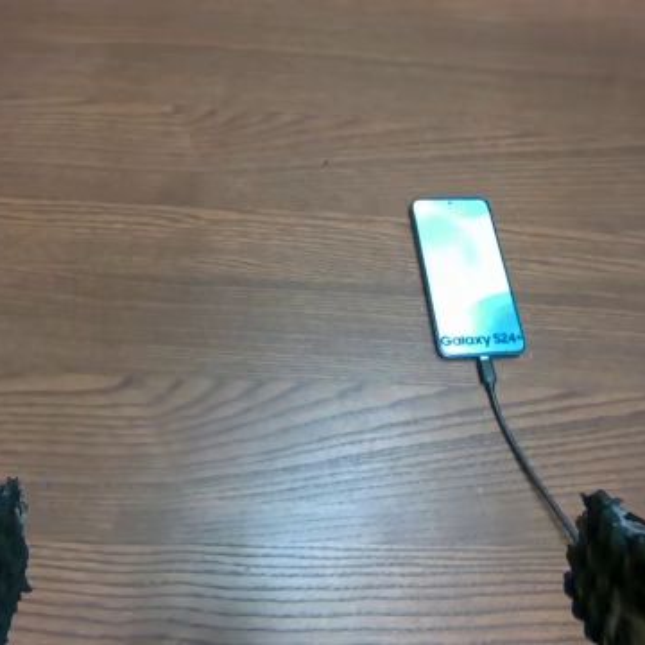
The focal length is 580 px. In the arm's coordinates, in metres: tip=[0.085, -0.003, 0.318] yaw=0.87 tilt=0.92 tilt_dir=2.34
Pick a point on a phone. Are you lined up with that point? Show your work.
Phone: at (477, 328)
Where the gripper would land, going straight down: (238, 589)
Error right in the image ~ 0.187 m
Error up in the image ~ 0.201 m
Image right, in the arm's axes = (cos(yaw), sin(yaw)) = (cos(0.87), sin(0.87)) = (0.645, 0.764)
Image up, in the arm's axes = (-sin(yaw), cos(yaw)) = (-0.764, 0.645)
Move = error right * image right + error up * image up = 0.187 * (0.645, 0.764) + 0.201 * (-0.764, 0.645) = (-0.033, 0.273) m
New position = tip + move = (0.085, -0.003) + (-0.033, 0.273) = (0.052, 0.270) m
Length of the move = sqrt((-0.033)**2 + 0.273**2) = 0.275 m
Lined up (within 0.02 m)? 0.275 >= 0.02, so no
